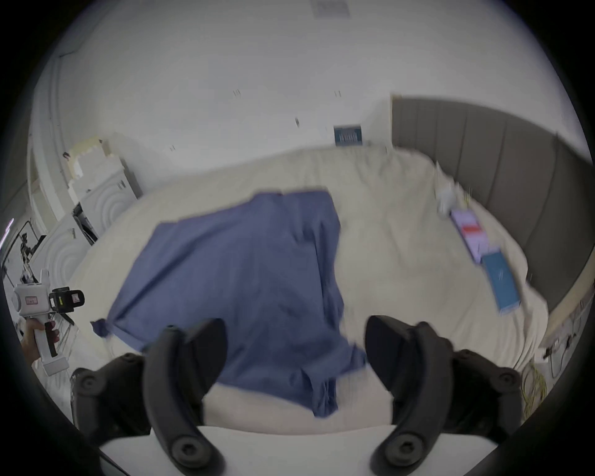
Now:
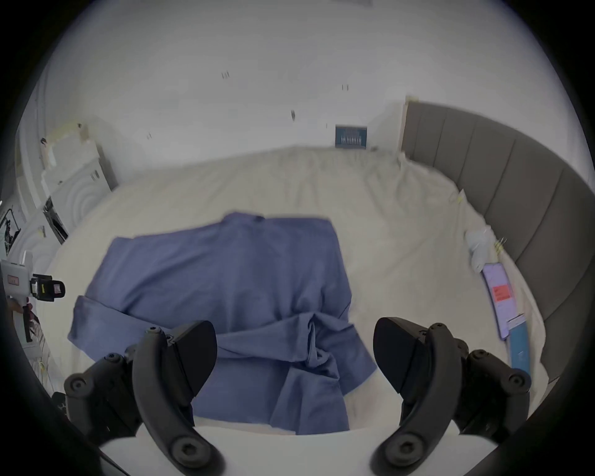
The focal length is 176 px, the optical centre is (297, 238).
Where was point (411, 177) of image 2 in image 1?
[395, 159]
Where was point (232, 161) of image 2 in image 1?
[250, 164]
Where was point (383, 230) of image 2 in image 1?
[365, 192]
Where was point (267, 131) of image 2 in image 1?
[276, 138]
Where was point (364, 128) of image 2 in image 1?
[358, 126]
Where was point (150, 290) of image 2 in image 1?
[198, 245]
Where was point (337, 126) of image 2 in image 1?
[335, 127]
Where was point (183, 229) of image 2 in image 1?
[221, 208]
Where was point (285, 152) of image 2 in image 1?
[293, 153]
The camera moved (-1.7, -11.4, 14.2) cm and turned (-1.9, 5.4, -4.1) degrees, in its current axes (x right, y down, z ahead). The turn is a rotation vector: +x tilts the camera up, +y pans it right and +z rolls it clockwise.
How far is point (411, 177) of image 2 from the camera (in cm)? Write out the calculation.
In image 1: (395, 159)
Lens distortion: too large to triangulate
Depth ~ 48.5 cm
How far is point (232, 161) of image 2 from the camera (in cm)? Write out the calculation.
In image 1: (250, 164)
Lens distortion: too large to triangulate
Depth ~ 73.6 cm
